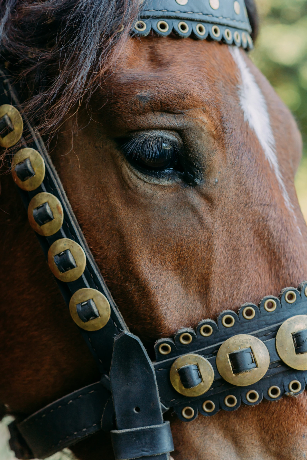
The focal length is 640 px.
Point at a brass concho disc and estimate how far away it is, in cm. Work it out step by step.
Pixel: (237, 347)
Edges: (217, 367), (268, 352)
Apparent span = √((268 - 217)² + (367 - 352)²) = 53 px
Actual span ≈ 4.1 cm
Distance from the camera = focal length × actual span / apparent span = 640 × 4.1 / 53 = 49.5 cm
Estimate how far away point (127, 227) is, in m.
0.50
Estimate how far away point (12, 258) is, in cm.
52.5
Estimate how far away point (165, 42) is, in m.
0.52
